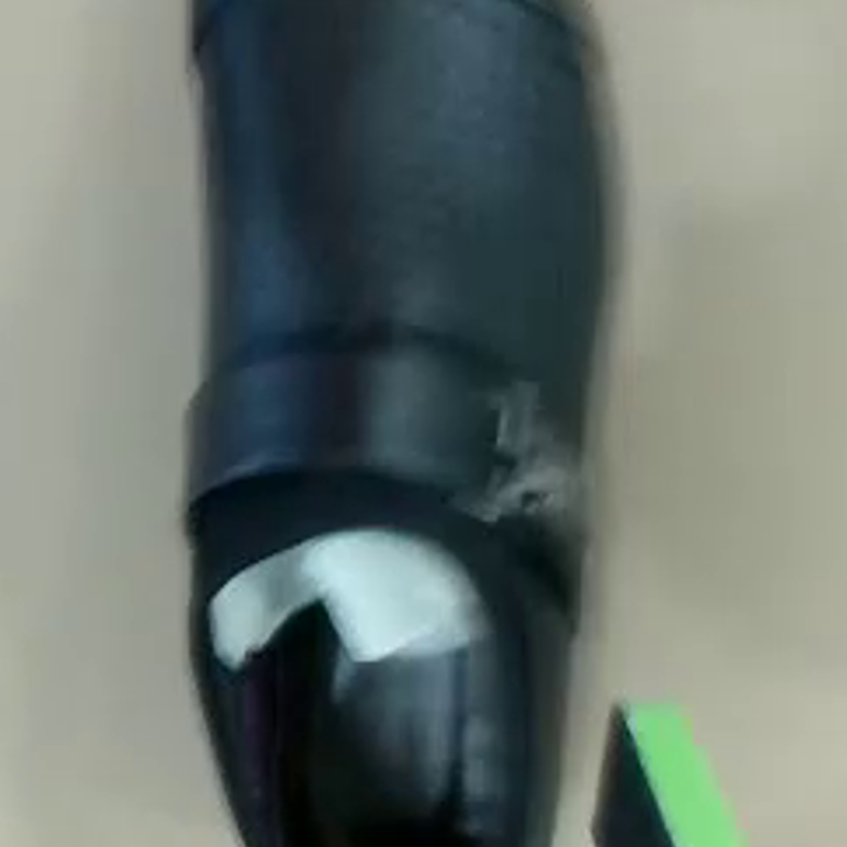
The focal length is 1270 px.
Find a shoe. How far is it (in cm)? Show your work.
Pixel: (390, 22)
Edge pixels: (208, 357), (593, 360)
Apparent size = sqrt((593 - 208)^2 + (360 - 357)^2) = 385 px
Physical size: about 7.5 cm
Distance from the camera = focal length * physical size / apparent size = 1270 * 7.5 / 385 = 24.7 cm
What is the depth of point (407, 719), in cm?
22.7
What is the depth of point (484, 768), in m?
0.23
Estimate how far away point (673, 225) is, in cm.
27.6
